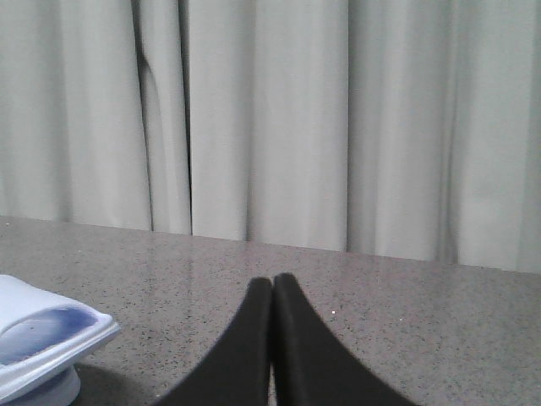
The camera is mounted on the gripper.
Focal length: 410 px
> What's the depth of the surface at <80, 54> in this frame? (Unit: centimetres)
71.4 centimetres
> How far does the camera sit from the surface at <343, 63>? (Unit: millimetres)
610 millimetres
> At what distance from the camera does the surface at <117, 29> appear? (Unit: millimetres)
673 millimetres
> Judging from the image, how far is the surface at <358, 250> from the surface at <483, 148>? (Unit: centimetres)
23.7 centimetres
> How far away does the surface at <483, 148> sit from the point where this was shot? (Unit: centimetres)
59.3 centimetres
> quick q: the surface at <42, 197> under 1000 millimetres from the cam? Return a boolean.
true
